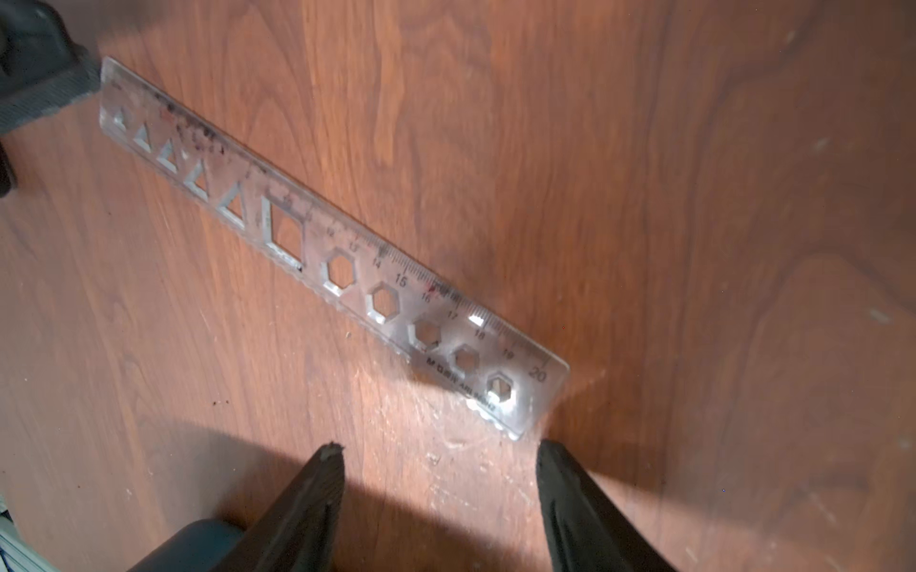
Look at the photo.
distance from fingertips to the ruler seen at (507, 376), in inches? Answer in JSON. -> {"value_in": 1.2}
